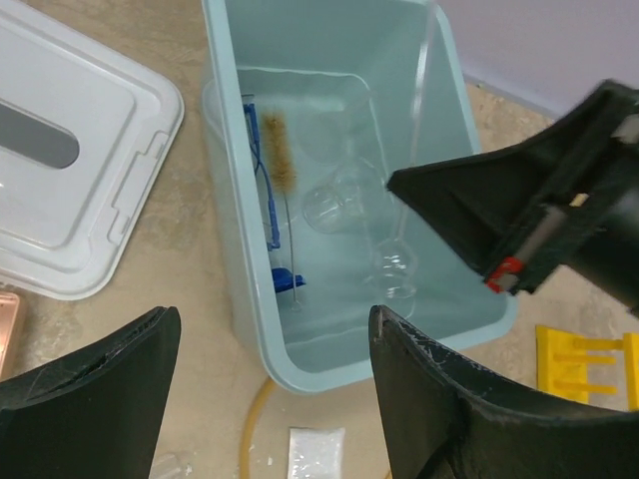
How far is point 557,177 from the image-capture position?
0.19 m

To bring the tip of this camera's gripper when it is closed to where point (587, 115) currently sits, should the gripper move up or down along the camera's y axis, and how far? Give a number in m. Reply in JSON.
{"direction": "up", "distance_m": 0.077}

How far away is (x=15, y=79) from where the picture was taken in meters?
0.32

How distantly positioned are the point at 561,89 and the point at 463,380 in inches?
27.58

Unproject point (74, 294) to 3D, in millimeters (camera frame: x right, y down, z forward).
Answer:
(-190, 43, 319)

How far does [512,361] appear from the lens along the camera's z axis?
53.3 cm

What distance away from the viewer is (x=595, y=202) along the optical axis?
0.575 ft

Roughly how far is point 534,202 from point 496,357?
0.38 metres

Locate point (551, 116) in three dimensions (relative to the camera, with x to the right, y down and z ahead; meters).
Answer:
(0.354, -0.189, 0.675)

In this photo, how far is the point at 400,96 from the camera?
41.8 cm

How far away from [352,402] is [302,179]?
0.751 feet

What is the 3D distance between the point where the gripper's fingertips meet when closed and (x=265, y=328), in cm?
10.3

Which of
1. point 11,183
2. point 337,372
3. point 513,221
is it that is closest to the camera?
point 513,221

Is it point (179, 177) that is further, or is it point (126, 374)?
point (179, 177)

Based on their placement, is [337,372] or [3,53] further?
[3,53]

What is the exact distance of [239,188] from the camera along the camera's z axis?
257 millimetres

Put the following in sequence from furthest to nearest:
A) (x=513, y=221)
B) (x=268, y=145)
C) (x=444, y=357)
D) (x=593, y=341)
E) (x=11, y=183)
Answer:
(x=593, y=341)
(x=268, y=145)
(x=11, y=183)
(x=513, y=221)
(x=444, y=357)

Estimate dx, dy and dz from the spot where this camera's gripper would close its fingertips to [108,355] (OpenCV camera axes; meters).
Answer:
(-0.031, 0.000, -0.054)

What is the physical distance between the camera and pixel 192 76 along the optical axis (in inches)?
16.18

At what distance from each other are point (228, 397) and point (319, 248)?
165mm

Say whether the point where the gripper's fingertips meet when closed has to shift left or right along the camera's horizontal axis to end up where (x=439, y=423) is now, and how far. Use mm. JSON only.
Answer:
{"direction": "right", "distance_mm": 38}

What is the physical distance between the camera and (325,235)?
442mm

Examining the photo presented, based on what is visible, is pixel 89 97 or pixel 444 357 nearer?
pixel 444 357

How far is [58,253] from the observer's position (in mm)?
317

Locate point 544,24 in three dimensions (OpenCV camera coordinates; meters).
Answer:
(0.270, -0.259, 0.530)

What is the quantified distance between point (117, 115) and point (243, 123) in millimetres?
160

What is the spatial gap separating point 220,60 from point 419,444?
249mm
